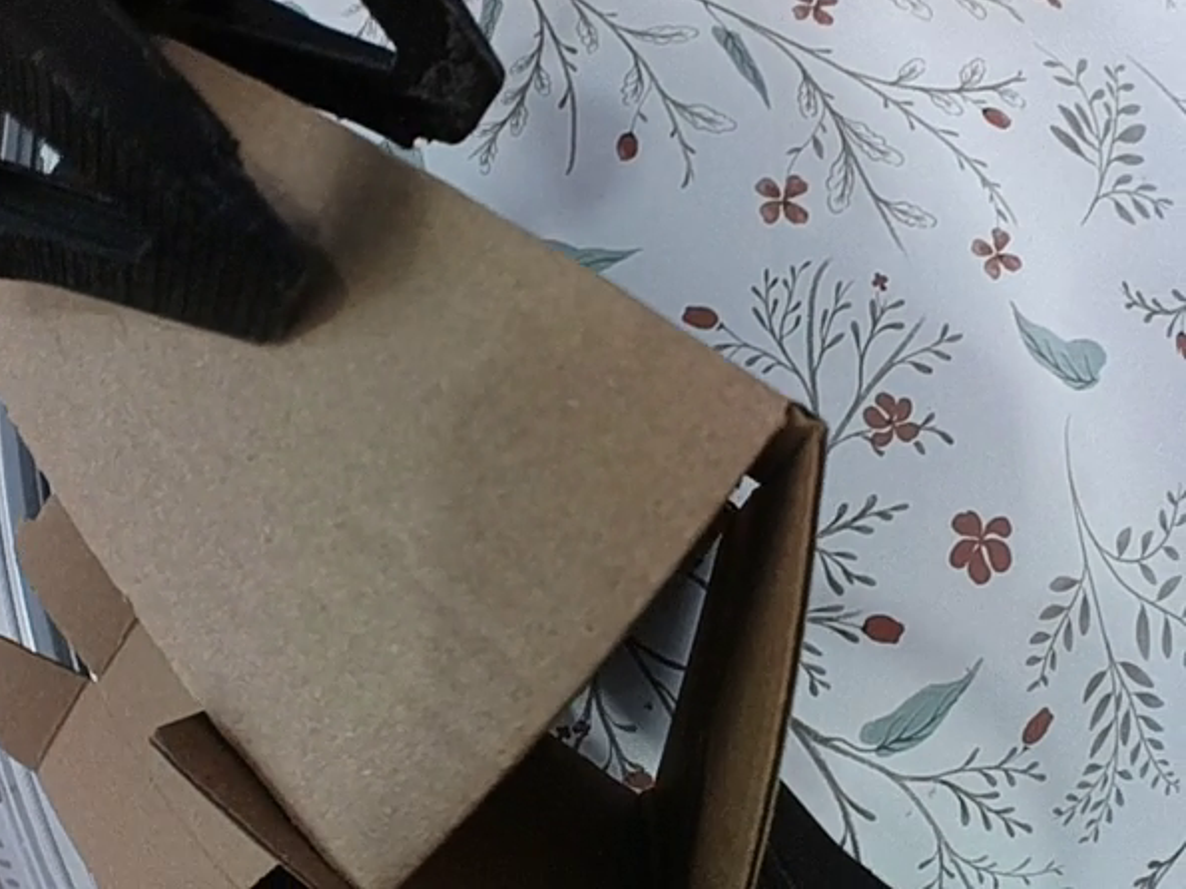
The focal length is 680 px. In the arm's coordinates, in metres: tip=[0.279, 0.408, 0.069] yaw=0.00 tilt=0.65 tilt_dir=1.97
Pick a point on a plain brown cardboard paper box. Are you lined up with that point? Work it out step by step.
Plain brown cardboard paper box: at (385, 529)
Where the gripper would land, going straight down: (631, 672)
Gap right in the image ≈ -0.002 m
Gap up in the image ≈ 0.036 m
Image right, in the arm's axes = (cos(yaw), sin(yaw)) = (cos(0.00), sin(0.00)) = (1.000, 0.000)
Image up, in the arm's axes = (-sin(yaw), cos(yaw)) = (0.000, 1.000)
Move = gap right × image right + gap up × image up = -0.002 × (1.000, 0.000) + 0.036 × (0.000, 1.000) = (-0.002, 0.036) m
Goal = tip + move = (0.279, 0.408) + (-0.002, 0.036) = (0.277, 0.444) m
Length of the move = √((-0.002)² + 0.036²) = 0.036 m
Lined up (within 0.02 m)? 0.036 ≥ 0.02, so no
